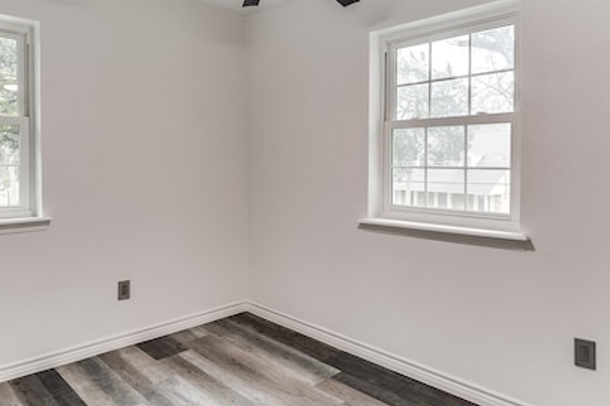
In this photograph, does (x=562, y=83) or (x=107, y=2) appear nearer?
(x=562, y=83)

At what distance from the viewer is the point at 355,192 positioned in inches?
117

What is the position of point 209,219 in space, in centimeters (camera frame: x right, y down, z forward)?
(-76, 13, 350)

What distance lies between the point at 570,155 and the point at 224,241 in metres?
2.46

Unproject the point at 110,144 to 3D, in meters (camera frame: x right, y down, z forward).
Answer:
(-1.29, -0.39, 2.89)

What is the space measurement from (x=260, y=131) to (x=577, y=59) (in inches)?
86.8

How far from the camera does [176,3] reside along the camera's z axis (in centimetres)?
316

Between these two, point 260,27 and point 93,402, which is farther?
point 260,27

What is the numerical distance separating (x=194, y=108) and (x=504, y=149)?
2142 mm

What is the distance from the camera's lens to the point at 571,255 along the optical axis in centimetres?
214

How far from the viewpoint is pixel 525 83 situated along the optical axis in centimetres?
223

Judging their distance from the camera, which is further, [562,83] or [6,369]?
[6,369]

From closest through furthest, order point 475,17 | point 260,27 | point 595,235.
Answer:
point 595,235 → point 475,17 → point 260,27

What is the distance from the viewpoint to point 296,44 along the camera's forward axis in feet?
10.6

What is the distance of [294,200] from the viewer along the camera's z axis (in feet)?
11.0

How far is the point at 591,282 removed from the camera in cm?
209

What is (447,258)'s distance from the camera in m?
2.54

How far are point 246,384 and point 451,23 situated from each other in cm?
235

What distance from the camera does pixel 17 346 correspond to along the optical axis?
8.50ft

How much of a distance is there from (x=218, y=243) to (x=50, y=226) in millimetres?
1259

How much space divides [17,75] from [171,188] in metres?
1.20

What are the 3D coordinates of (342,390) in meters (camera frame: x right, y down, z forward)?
(0.20, 1.04, 2.55)

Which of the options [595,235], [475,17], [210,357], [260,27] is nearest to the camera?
[595,235]
